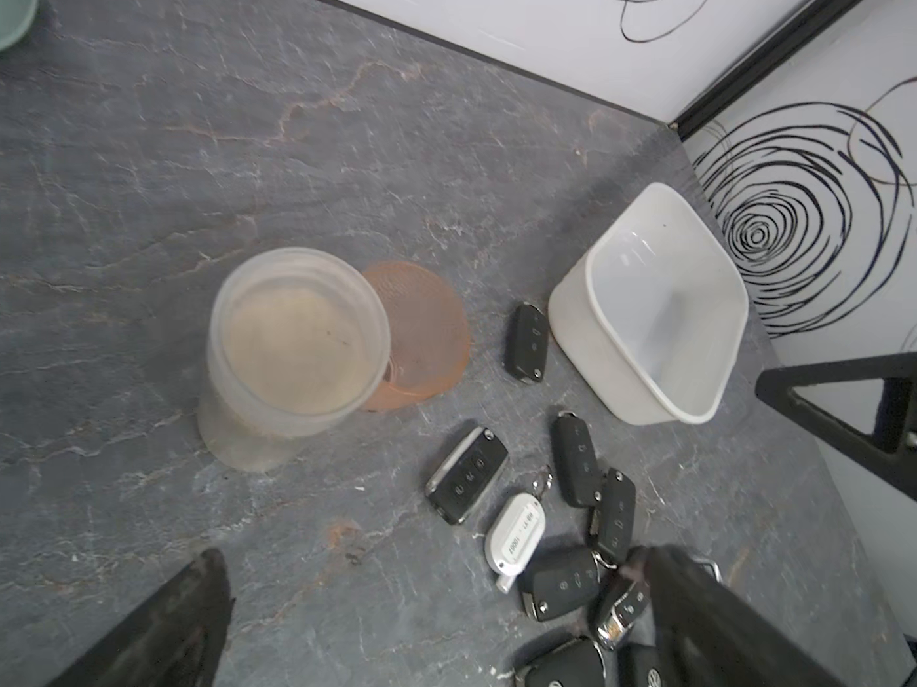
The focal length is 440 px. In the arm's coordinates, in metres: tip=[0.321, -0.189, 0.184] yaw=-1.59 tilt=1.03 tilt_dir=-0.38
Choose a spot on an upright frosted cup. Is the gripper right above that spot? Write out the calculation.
Upright frosted cup: at (298, 341)
Going straight down, the gripper lands at: (269, 560)
Gap right in the image ≈ -0.023 m, ignoring height (the point only appears right of the landing spot because of the viewpoint)
Gap up in the image ≈ 0.068 m
Image right, in the arm's axes = (cos(yaw), sin(yaw)) = (cos(-1.59), sin(-1.59)) = (-0.019, -1.000)
Image up, in the arm's axes = (-sin(yaw), cos(yaw)) = (1.000, -0.019)
Move = gap right × image right + gap up × image up = -0.023 × (-0.019, -1.000) + 0.068 × (1.000, -0.019) = (0.068, 0.022) m
Target = tip + move = (0.321, -0.189) + (0.068, 0.022) = (0.389, -0.167) m
Distance to move = √(0.068² + 0.022²) = 0.071 m
Lined up (within 0.02 m)? 0.071 ≥ 0.02, so no
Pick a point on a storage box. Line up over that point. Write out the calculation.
Storage box: at (580, 315)
Going straight down, the gripper lands at: (269, 560)
Gap right in the image ≈ 0.209 m
Gap up in the image ≈ 0.164 m
Image right, in the arm's axes = (cos(yaw), sin(yaw)) = (cos(-1.59), sin(-1.59)) = (-0.019, -1.000)
Image up, in the arm's axes = (-sin(yaw), cos(yaw)) = (1.000, -0.019)
Move = gap right × image right + gap up × image up = 0.209 × (-0.019, -1.000) + 0.164 × (1.000, -0.019) = (0.160, -0.212) m
Target = tip + move = (0.321, -0.189) + (0.160, -0.212) = (0.481, -0.401) m
Distance to move = √(0.160² + (-0.212)²) = 0.266 m
Lined up to begin with (within 0.02 m)? 0.266 ≥ 0.02, so no
